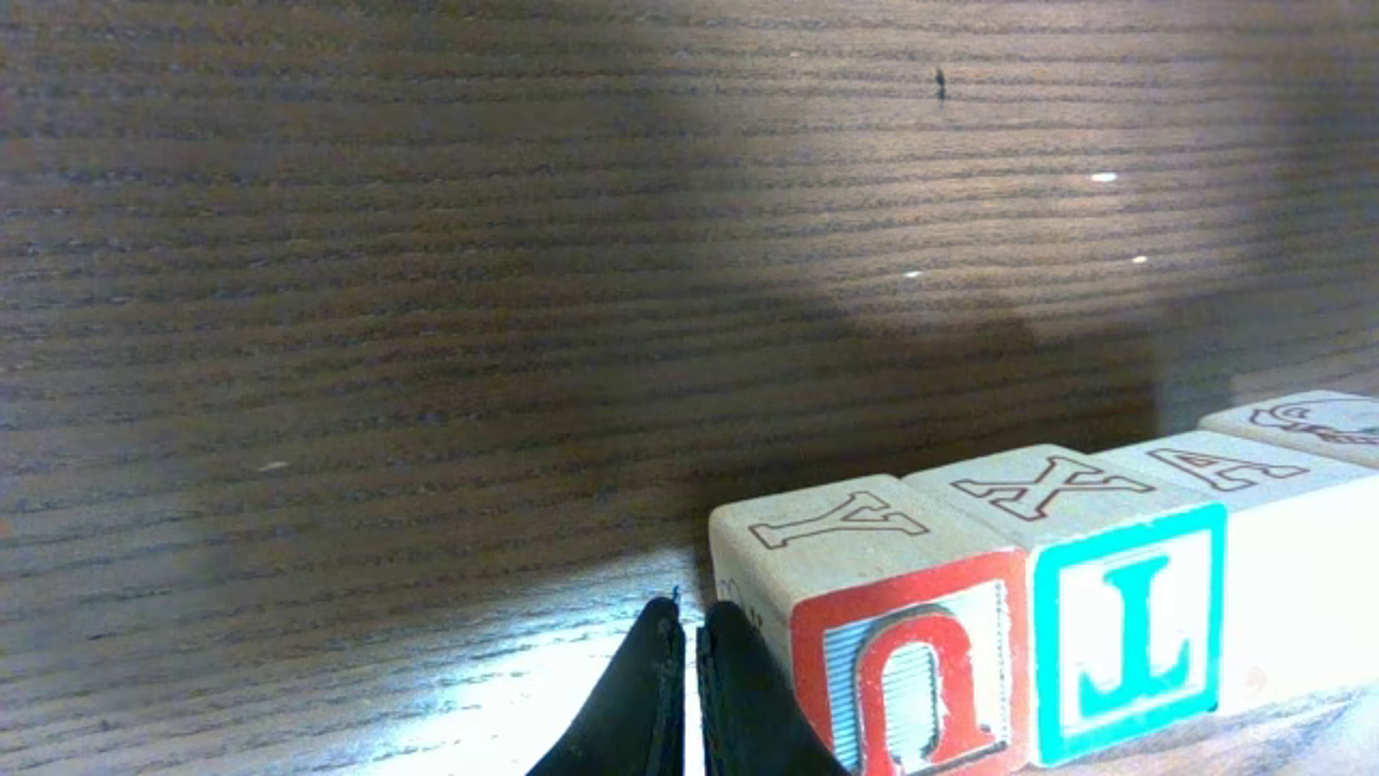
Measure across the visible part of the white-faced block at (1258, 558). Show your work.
Physical size ≈ 3.7 cm
Opposite edges: (1231, 436), (1290, 694)
Apparent size = √((1290 − 1231)² + (694 − 436)²) = 265 px
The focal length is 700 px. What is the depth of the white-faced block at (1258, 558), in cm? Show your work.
Depth = focal length × physical size / apparent size = 700 × 3.7 / 265 = 9.8 cm
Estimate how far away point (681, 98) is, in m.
0.103
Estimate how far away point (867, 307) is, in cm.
11.6
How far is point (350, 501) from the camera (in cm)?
9.6
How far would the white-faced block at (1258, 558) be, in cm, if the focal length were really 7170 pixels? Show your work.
Depth = focal length × physical size / apparent size = 7170 × 3.7 / 265 = 100.1 cm
